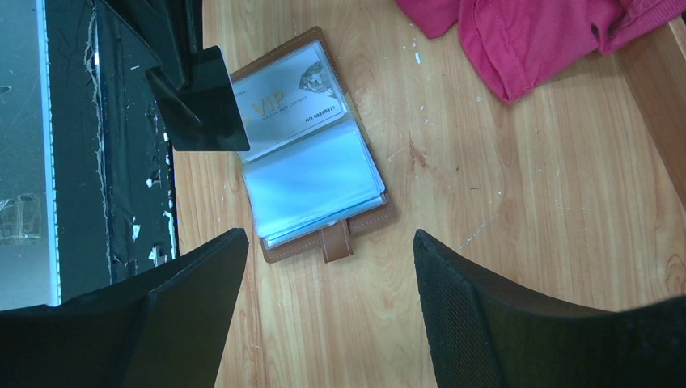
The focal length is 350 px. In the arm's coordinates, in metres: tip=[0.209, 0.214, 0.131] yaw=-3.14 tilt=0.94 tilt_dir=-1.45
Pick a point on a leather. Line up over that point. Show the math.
Leather: pixel (332, 238)
Spot straight below the gripper: (354, 228)
Offset right in the picture ~ -0.015 m
Offset up in the picture ~ -0.006 m
Picture right, in the arm's axes = (cos(yaw), sin(yaw)) = (cos(-3.14), sin(-3.14)) = (-1.000, -0.002)
Picture up, in the arm's axes = (-sin(yaw), cos(yaw)) = (0.002, -1.000)
Move = offset right * picture right + offset up * picture up = -0.015 * (-1.000, -0.002) + (-0.006) * (0.002, -1.000) = (0.015, 0.006) m
Goal = tip + move = (0.209, 0.214) + (0.015, 0.006) = (0.224, 0.220) m
Distance to move = sqrt(0.015**2 + 0.006**2) = 0.016 m
Lined up to begin with (within 0.02 m)? 0.016 < 0.02, so yes
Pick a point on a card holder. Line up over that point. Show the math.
Card holder: pixel (284, 216)
Spot straight below the gripper: (354, 228)
Offset right in the picture ~ -0.050 m
Offset up in the picture ~ 0.009 m
Picture right, in the arm's axes = (cos(yaw), sin(yaw)) = (cos(-3.14), sin(-3.14)) = (-1.000, -0.002)
Picture up, in the arm's axes = (-sin(yaw), cos(yaw)) = (0.002, -1.000)
Move = offset right * picture right + offset up * picture up = -0.050 * (-1.000, -0.002) + 0.009 * (0.002, -1.000) = (0.050, -0.009) m
Goal = tip + move = (0.209, 0.214) + (0.050, -0.009) = (0.259, 0.205) m
Distance to move = sqrt(0.050**2 + (-0.009)**2) = 0.051 m
Lined up to begin with (within 0.02 m)? 0.051 >= 0.02, so no
